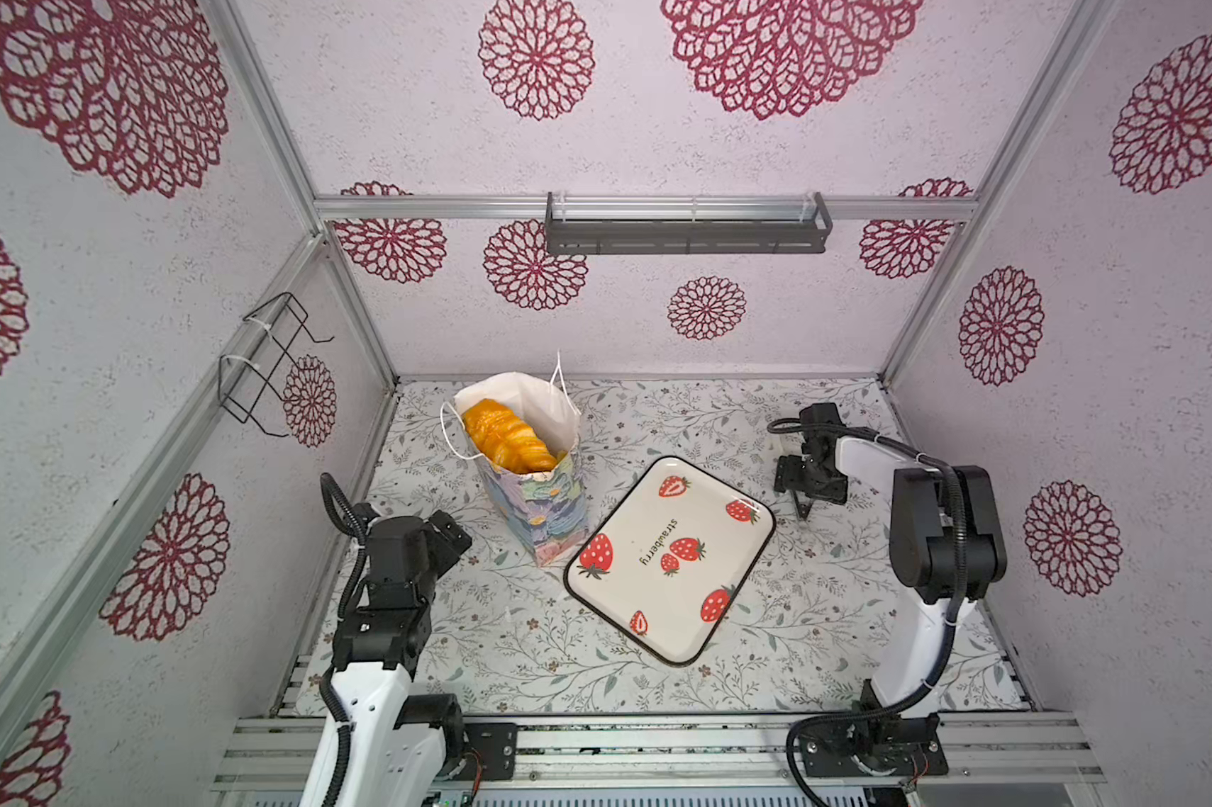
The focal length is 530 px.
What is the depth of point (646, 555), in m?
0.952
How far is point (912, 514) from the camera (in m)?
0.553
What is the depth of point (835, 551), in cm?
96.5
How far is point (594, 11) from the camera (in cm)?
74.1
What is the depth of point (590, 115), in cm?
84.7
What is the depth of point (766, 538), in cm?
96.8
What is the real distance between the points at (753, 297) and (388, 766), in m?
1.010
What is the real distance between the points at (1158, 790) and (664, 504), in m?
0.759
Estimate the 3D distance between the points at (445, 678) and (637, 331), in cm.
78.5
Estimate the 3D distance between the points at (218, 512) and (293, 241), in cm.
47.8
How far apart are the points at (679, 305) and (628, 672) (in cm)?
73.5
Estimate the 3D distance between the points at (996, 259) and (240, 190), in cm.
125.3
